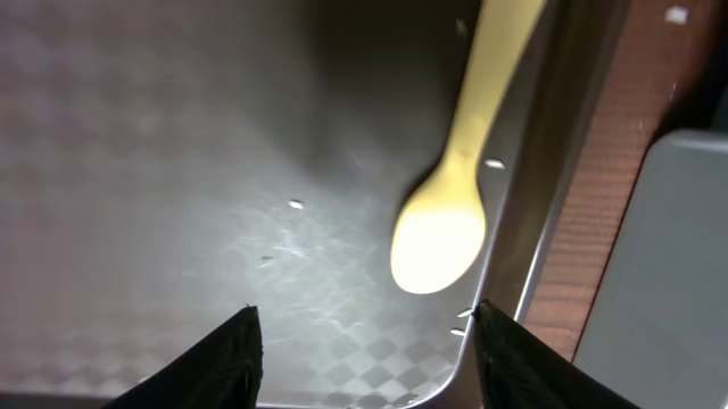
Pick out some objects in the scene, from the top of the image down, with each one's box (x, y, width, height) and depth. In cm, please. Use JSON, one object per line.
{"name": "yellow spoon", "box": [390, 0, 154, 294], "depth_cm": 14.3}
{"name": "gray metal baking tray", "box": [0, 0, 623, 409], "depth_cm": 13.7}
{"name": "gray metal baking tray", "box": [574, 130, 154, 279], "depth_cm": 13.6}

